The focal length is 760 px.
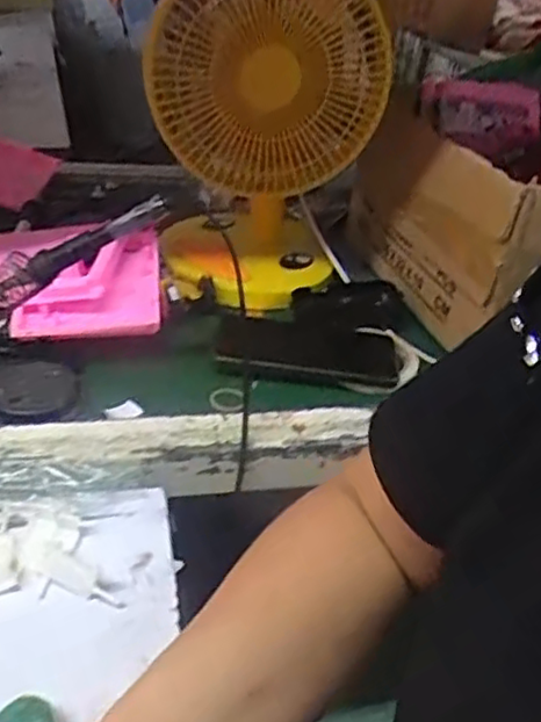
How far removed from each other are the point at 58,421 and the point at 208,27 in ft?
1.180

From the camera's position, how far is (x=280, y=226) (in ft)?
2.909

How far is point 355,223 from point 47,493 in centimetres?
51.4

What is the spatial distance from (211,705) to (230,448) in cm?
28.7

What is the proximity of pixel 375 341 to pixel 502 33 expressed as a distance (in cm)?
140.8

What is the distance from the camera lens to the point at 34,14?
1.812 metres

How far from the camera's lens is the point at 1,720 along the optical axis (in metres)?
0.383

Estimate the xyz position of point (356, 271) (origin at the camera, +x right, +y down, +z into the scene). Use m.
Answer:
(0.100, -0.104, 0.878)

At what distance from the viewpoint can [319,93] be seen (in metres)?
0.704

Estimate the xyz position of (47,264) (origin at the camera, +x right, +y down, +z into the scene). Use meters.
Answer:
(-0.167, -0.072, 0.568)

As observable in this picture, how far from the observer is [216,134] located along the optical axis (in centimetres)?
69.8

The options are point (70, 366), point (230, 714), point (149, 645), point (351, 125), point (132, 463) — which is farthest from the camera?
point (351, 125)

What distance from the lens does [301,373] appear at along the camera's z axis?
67.6 centimetres

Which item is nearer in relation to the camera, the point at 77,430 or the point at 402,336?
the point at 77,430

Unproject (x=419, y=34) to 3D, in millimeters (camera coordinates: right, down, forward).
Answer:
(363, -794, 1852)

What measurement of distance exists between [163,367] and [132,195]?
1.395 ft

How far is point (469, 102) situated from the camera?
0.838 m

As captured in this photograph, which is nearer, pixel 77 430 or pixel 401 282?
pixel 77 430

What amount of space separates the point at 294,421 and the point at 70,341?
0.709 feet

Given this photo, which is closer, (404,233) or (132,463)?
(132,463)

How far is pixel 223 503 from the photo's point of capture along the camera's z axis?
59.7 centimetres

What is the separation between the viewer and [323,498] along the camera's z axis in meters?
0.427

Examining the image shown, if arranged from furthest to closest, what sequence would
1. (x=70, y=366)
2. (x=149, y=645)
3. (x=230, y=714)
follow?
(x=70, y=366) → (x=149, y=645) → (x=230, y=714)
